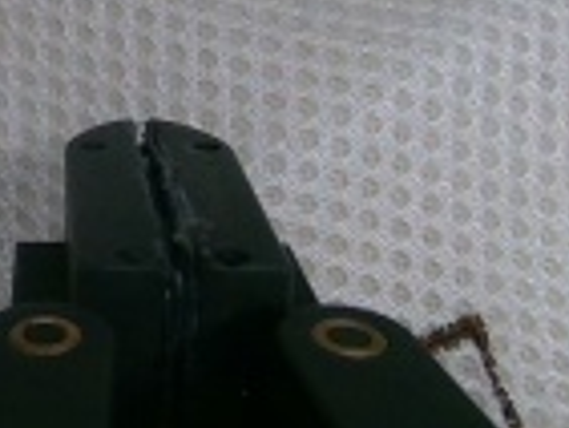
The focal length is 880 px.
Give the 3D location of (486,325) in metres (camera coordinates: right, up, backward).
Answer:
(0.025, -0.014, -0.127)

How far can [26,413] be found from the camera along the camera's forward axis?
0.061 meters

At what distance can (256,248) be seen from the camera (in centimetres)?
8.1

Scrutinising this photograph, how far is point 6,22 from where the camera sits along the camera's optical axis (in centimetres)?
12.2

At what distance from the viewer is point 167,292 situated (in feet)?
0.253

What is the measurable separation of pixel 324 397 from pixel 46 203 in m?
0.047

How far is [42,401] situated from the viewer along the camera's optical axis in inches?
2.46

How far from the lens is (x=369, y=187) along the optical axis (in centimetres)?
12.7

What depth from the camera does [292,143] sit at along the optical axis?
127mm

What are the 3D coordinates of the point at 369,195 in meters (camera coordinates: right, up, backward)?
(0.011, 0.003, -0.127)

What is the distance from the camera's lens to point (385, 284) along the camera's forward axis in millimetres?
125

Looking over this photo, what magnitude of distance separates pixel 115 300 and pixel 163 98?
0.177 feet

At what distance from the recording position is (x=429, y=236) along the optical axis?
128 millimetres

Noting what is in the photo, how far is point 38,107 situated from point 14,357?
60 mm

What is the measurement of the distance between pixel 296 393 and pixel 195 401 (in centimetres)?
1.3

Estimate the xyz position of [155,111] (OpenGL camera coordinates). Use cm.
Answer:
(-1.8, 1.4, -12.1)

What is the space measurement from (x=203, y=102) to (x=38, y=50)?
2.5cm

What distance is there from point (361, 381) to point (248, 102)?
6.5 centimetres
